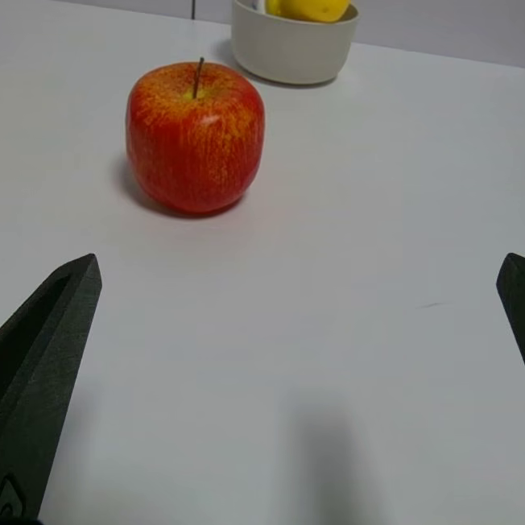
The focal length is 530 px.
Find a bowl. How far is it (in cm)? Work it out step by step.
Position in the image: (293, 49)
Endpoints: (230, 40), (349, 47)
Apparent span = √((349 − 230)² + (47 − 40)²) = 119 px
Physical span ≈ 10.8 cm
Depth = focal length × physical span ÷ apparent span = 530 × 10.8 ÷ 119 = 48.1 cm
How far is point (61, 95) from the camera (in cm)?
41.0
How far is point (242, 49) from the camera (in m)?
0.475
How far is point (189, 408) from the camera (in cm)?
21.4
